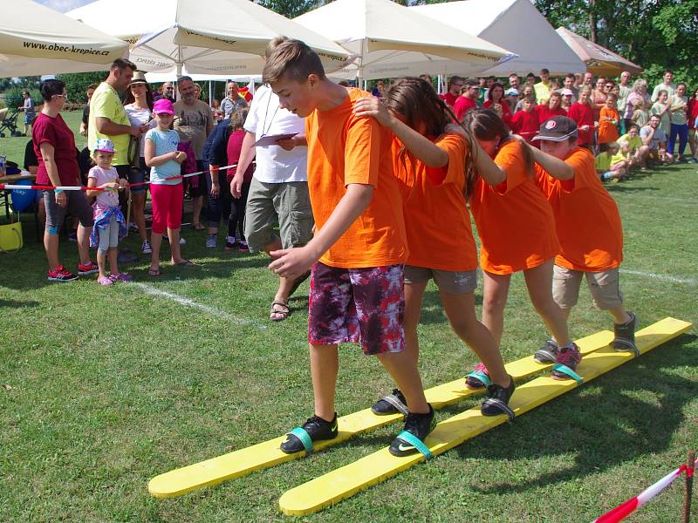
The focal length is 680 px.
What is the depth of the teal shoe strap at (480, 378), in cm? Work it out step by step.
Endpoints: (465, 382), (491, 382)
Actual span ≈ 16.0 cm
Span in the image = 491 - 465 = 26 px
Distance from the camera = focal length * actual span / span in the image = 680 * 16.0 / 26 = 418.5 cm
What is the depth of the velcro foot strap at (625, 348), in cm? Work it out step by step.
Endpoints: (611, 342), (639, 351)
Actual span ≈ 19.8 cm
Span in the image = sqrt((639 - 611)^2 + (351 - 342)^2) = 29 px
Distance from the camera = focal length * actual span / span in the image = 680 * 19.8 / 29 = 464.3 cm
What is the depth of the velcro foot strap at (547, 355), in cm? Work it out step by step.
Endpoints: (534, 356), (556, 355)
Actual span ≈ 15.1 cm
Span in the image = sqrt((556 - 534)^2 + (356 - 355)^2) = 22 px
Distance from the camera = focal length * actual span / span in the image = 680 * 15.1 / 22 = 466.7 cm
